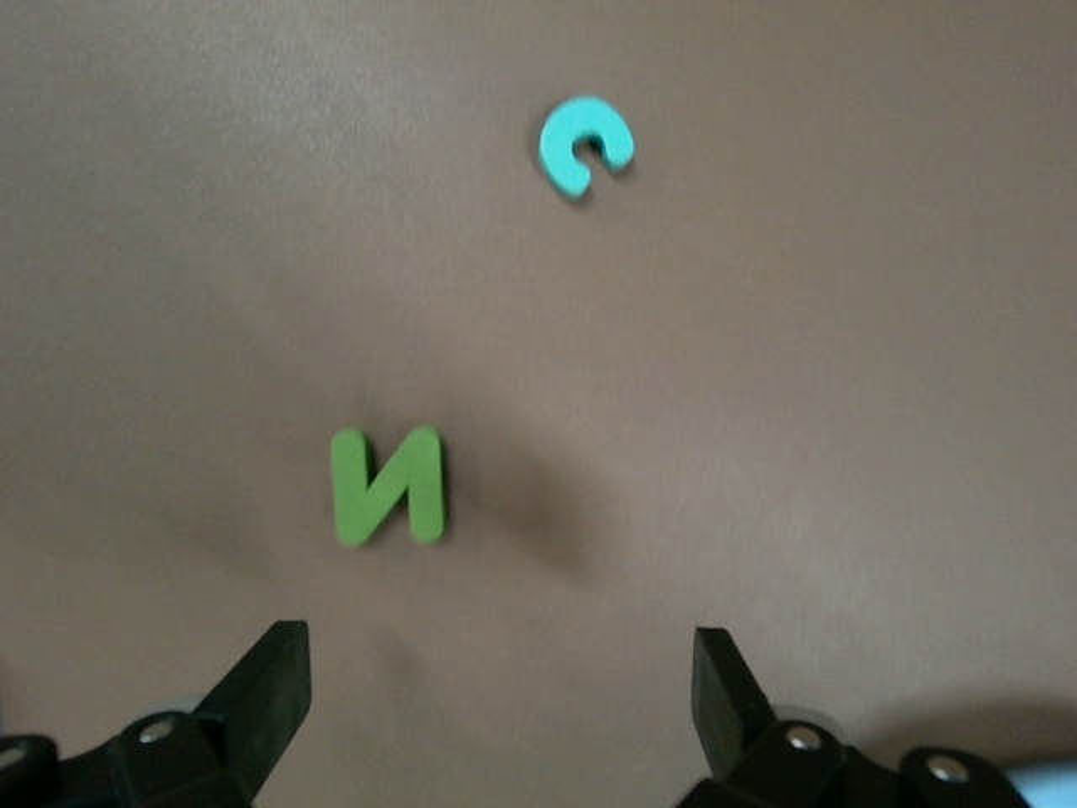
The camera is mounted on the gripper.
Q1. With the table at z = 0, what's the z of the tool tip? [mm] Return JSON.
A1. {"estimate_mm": 30}

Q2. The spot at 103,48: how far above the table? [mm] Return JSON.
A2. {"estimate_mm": 0}

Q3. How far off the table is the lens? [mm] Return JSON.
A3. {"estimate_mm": 189}

